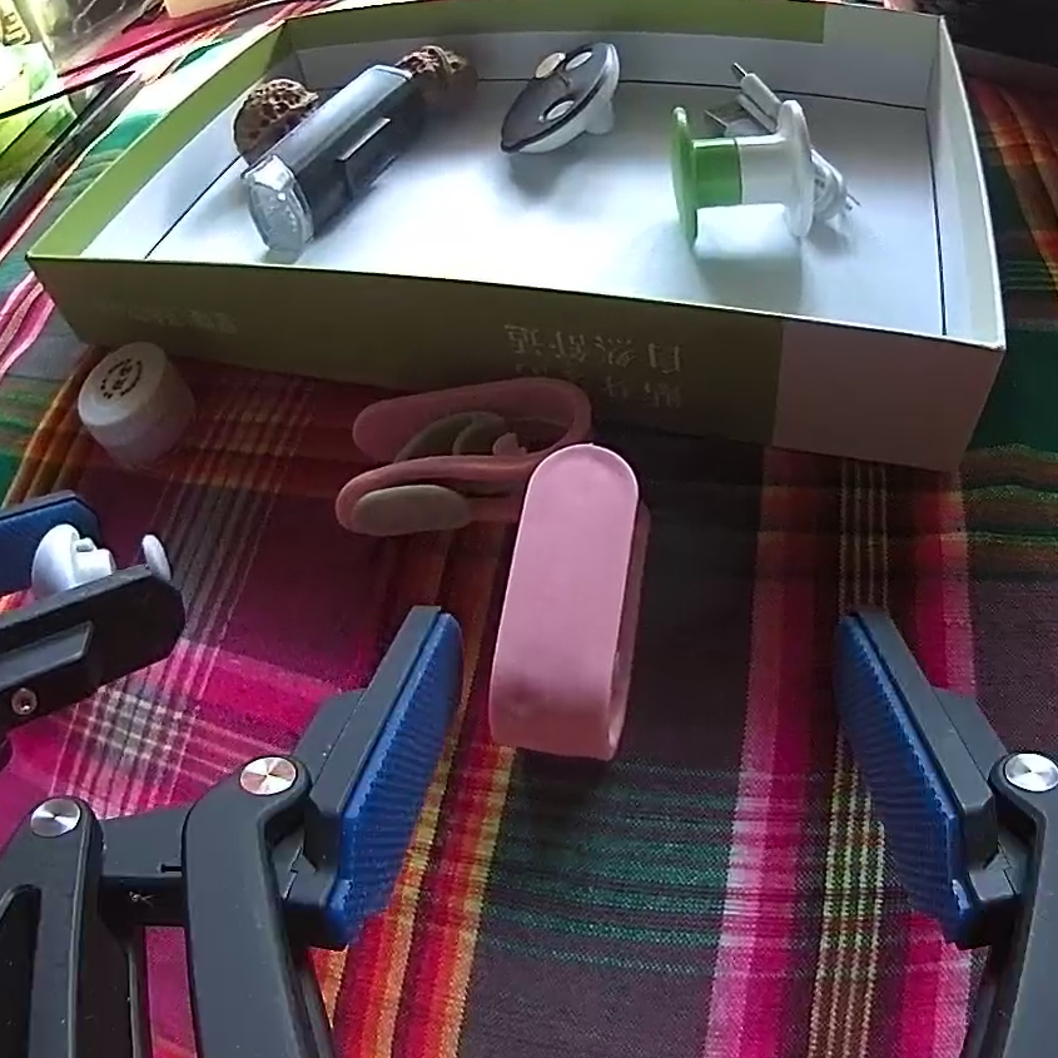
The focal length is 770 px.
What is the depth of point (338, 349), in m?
0.16
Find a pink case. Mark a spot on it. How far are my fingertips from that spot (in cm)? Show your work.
Where the fingertips would meet: pixel (647, 639), depth ≈ 12.9 cm
Pink case: pixel (580, 546), depth ≈ 11.3 cm
Ahead = object depth - fingertip depth = 11.3 - 12.9 = -1.6 cm
Right of the fingertips ≈ -1.0 cm
Down from the fingertips ≈ -1.9 cm
Total distance = sqrt(ahead^2 + right^2 + down^2) = sqrt((-1.6)^2 + (-1.0)^2 + (-1.9)^2) = 2.7 cm
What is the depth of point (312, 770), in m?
0.08
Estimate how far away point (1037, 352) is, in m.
0.16
